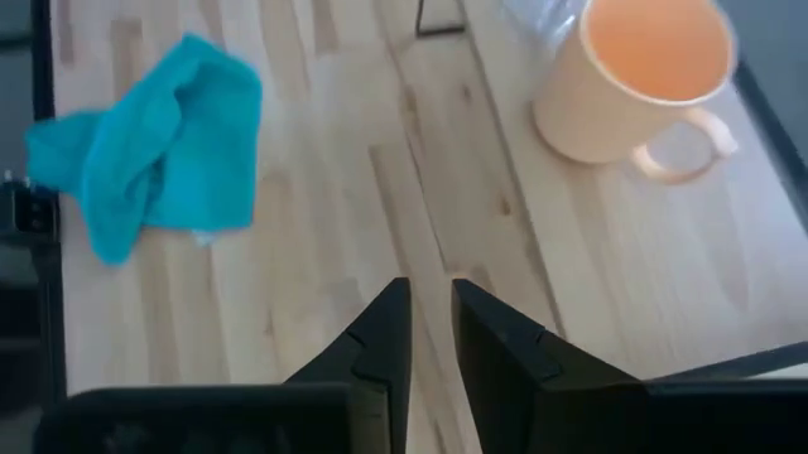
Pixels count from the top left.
**what's the in-plane offset to the mug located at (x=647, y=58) from the tool tip's line
In millimetres, please. Reply in plain English.**
The end effector points straight at the mug after shifting 139 millimetres to the right and 63 millimetres up.

**Measure the sideways offset of the cloth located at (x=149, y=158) from the jaws. In millimetres, please. Reply in plain English.**
The sideways correction needed to align the end effector with the cloth is 261 millimetres to the left.

**I need the approach-axis distance from the fingertips to the mug. In millimetres, please. Reply in plain English.**
The forward distance from the fingertips along the gripper's pointing direction to the mug is 175 millimetres.

**Would the hand remain short of the cloth following a 500 millimetres forward move along its axis?**
no

